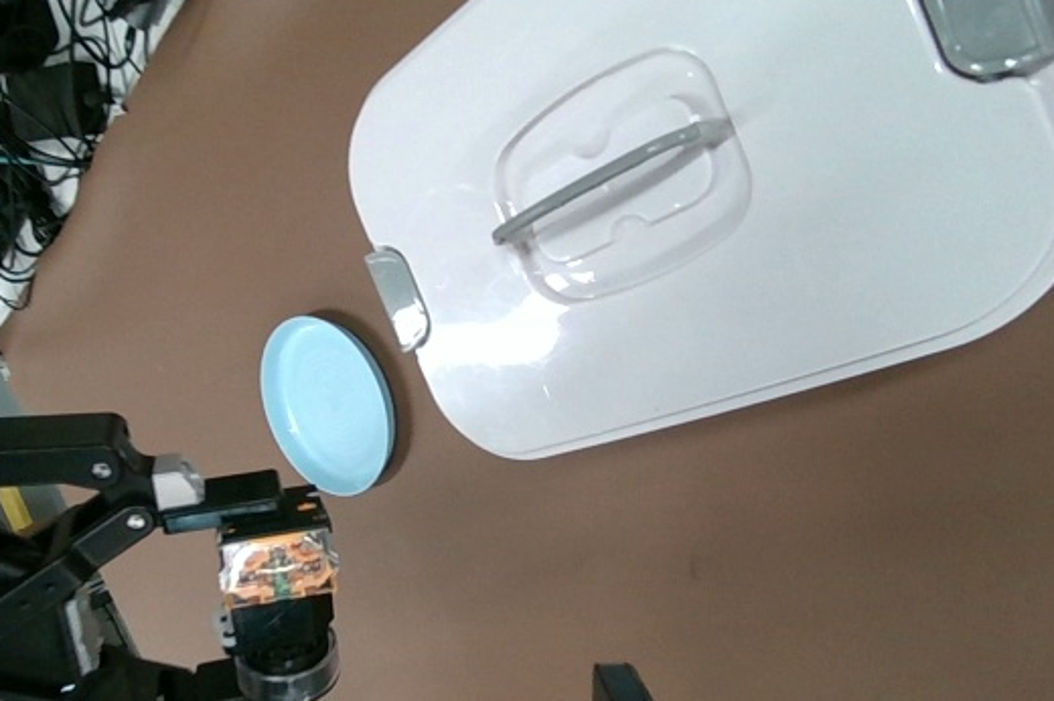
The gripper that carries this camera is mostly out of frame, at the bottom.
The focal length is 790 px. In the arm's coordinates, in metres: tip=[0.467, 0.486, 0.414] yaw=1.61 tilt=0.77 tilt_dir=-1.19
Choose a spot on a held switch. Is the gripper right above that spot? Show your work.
Held switch: pixel (278, 582)
Going straight down, the gripper lands at: (784, 374)
Error right in the image ~ -0.075 m
Error up in the image ~ -0.026 m
Image right, in the arm's axes = (cos(yaw), sin(yaw)) = (cos(1.61), sin(1.61)) = (-0.039, 0.999)
Image up, in the arm's axes = (-sin(yaw), cos(yaw)) = (-0.999, -0.039)
Move = error right * image right + error up * image up = -0.075 * (-0.039, 0.999) + (-0.026) * (-0.999, -0.039) = (0.029, -0.074) m
New position = tip + move = (0.467, 0.486) + (0.029, -0.074) = (0.496, 0.412) m
Distance to move = sqrt(0.029**2 + (-0.074)**2) = 0.079 m
Lined up (within 0.02 m)? 0.079 >= 0.02, so no
